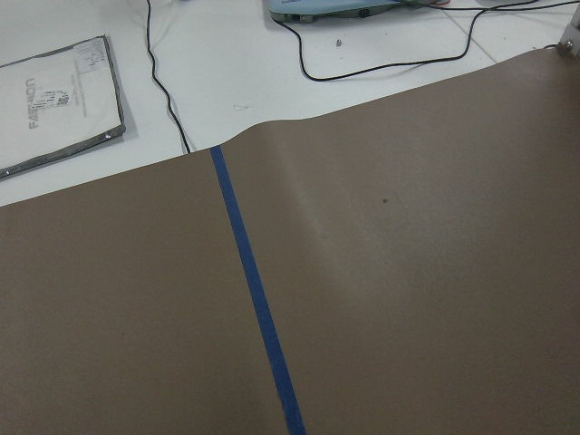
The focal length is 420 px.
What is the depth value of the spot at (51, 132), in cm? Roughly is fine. 59 cm.
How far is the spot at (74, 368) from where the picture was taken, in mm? 289 mm.
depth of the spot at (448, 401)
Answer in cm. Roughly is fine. 25 cm.
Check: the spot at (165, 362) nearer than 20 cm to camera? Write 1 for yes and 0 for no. 0
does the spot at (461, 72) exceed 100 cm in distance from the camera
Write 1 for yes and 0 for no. 0
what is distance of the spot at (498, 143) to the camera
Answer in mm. 368 mm.
